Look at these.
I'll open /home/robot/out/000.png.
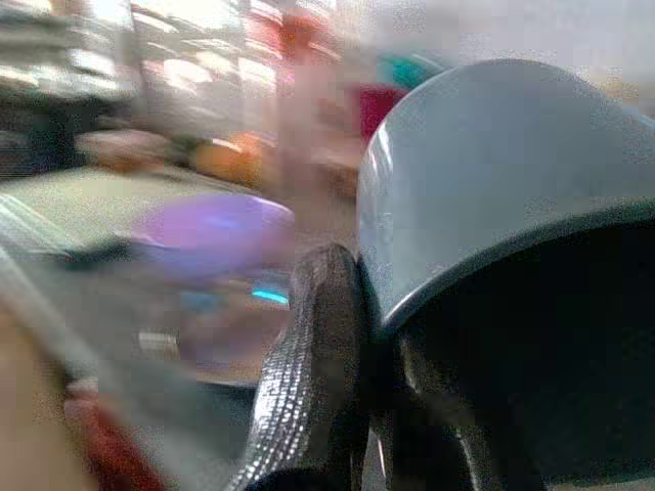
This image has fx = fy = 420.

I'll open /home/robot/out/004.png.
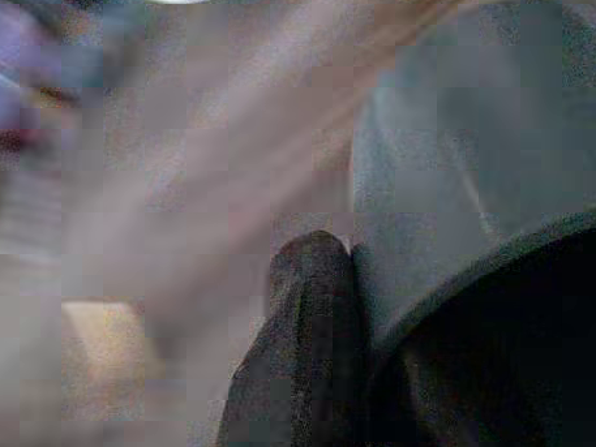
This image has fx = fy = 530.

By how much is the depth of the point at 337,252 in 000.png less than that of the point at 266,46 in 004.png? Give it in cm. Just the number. 26.8
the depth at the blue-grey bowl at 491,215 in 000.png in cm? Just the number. 5.5
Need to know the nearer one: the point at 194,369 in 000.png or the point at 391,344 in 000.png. point at 391,344 in 000.png
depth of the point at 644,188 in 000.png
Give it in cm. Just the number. 5.0
